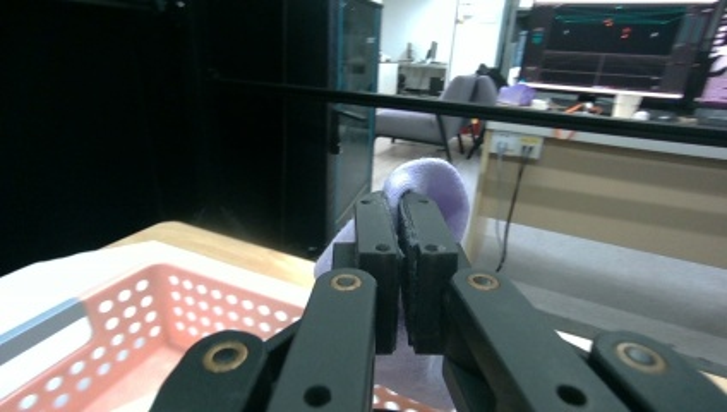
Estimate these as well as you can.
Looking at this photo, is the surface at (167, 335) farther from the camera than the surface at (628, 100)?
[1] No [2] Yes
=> [1]
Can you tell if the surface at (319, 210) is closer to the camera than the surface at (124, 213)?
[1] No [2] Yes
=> [1]
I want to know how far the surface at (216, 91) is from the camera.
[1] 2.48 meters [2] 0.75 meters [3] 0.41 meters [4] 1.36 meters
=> [4]
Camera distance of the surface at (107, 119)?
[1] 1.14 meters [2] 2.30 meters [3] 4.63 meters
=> [1]
